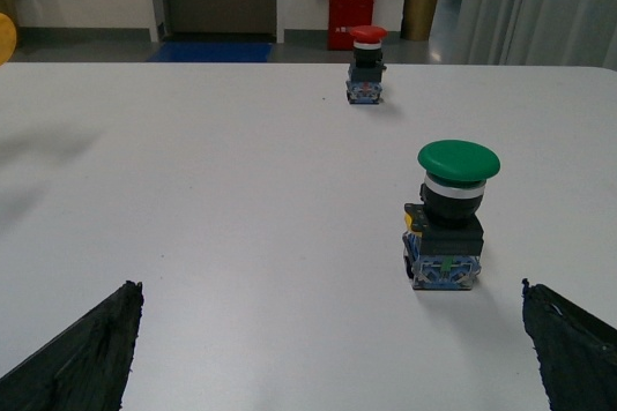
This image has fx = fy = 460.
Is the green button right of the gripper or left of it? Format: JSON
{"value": "right"}

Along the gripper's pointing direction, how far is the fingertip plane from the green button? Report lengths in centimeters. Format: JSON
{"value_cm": 11.9}

